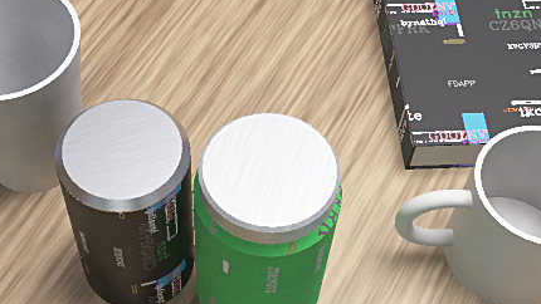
Q1. How far apart are the cup at (3, 59) and the book at (487, 37) in real space, point to point, in cm? Reply in plain English.
A1. About 31.4 cm apart.

Q2. What distance is the book at (487, 37) from the camera at, in cm? Reply in plain English.
A2. Close to 60.4 cm.

Q3. How far off is the cup at (3, 59) from whoever took this picture, in cm? Reply in plain English.
A3. That's 53.4 cm.

Q4. i need the depth for the spot at (520, 117)
Measure in cm. Reply in plain English.
A4. I'd estimate 56.8 cm.

Q5. From where the camera stands, is the spot at (322, 127) or the spot at (229, 271) closer? Reply in plain English.
A5. The spot at (229, 271) is the nearer one.

Q6. Depth of the spot at (29, 43) from the viewer, in cm? Reply in plain English.
A6. Its depth is about 52.9 cm.

